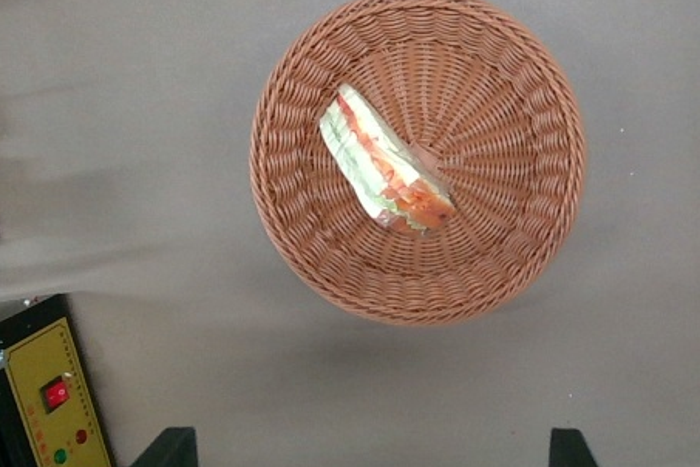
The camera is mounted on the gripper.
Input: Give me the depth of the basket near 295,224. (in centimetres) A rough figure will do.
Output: About 55 centimetres from the camera.
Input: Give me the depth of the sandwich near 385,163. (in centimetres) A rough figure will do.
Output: About 50 centimetres from the camera.
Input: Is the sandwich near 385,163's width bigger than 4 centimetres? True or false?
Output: True
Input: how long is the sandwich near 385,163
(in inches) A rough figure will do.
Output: Around 6 inches long.
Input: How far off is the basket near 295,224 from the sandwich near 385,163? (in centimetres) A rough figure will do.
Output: I'd say 11 centimetres.
